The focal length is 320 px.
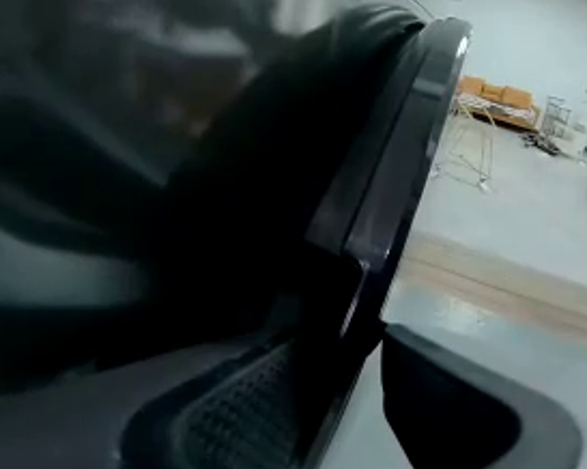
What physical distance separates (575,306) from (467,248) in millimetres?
592

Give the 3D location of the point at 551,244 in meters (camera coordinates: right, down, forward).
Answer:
(1.697, 0.130, 1.776)

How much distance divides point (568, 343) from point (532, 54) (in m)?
5.67

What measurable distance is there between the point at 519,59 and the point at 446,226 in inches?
187.79

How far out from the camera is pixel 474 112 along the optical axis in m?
4.84

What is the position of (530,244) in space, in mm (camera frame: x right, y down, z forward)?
(1484, 114, 1751)

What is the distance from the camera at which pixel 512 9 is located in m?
3.84

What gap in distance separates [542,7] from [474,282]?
5.69m

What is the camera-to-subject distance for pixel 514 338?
0.82 meters

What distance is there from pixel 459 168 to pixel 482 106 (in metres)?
2.92

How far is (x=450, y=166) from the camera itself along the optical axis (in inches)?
107.11

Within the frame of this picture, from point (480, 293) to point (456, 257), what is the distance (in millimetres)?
290

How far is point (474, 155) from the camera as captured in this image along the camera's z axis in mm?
3088

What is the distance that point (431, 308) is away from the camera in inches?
35.77

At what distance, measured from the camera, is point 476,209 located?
2.07 metres

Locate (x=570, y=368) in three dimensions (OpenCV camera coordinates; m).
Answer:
(0.755, 0.420, 0.711)

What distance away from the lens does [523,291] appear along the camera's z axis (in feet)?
3.78

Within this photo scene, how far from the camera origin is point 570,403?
2.036ft
